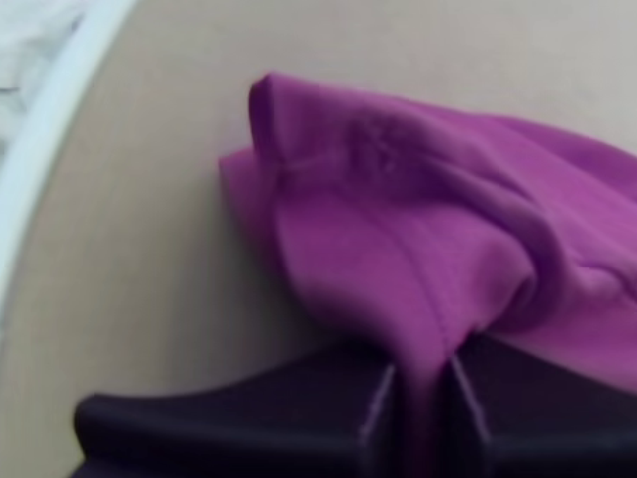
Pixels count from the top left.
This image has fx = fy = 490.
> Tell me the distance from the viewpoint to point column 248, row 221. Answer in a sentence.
Its depth is about 0.150 m.
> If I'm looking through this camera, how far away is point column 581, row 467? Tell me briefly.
About 0.036 m.
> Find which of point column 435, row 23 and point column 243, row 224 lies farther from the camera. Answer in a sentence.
It's point column 435, row 23.
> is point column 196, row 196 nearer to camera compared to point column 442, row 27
yep
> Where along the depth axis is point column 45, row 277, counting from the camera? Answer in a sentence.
It's 0.137 m away.
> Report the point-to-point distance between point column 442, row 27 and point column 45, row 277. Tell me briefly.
Straight line: 0.171 m.
